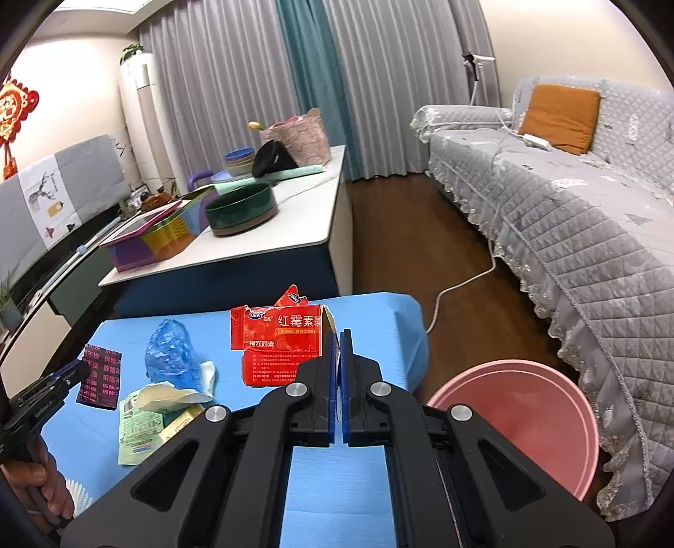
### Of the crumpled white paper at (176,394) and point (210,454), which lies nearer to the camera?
point (210,454)

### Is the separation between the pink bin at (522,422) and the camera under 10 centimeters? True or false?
false

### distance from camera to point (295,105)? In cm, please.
174.9 centimeters

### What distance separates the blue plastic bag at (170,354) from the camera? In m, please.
0.269 meters

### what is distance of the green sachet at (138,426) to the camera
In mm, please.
219 millimeters

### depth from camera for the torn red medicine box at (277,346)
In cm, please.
16.4 centimeters

